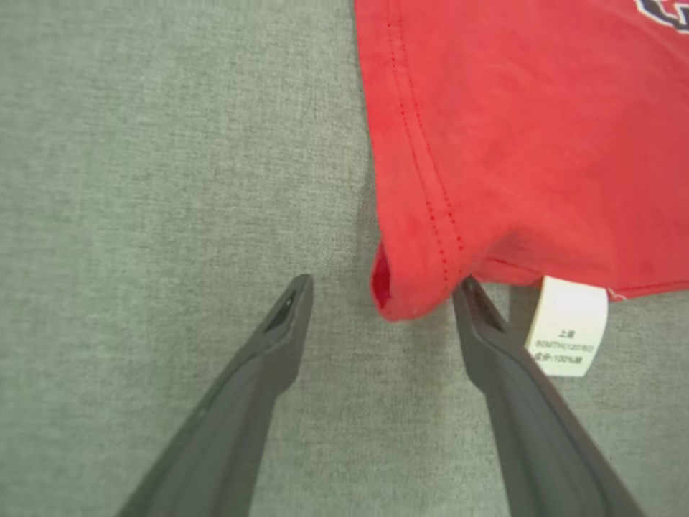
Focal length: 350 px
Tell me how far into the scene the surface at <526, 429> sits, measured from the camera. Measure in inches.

2.4in

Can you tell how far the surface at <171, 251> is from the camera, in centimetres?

10.1cm

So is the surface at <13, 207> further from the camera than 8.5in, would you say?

no

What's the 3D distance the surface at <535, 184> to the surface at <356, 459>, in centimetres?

10.3cm

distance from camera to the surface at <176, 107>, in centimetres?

10.9cm

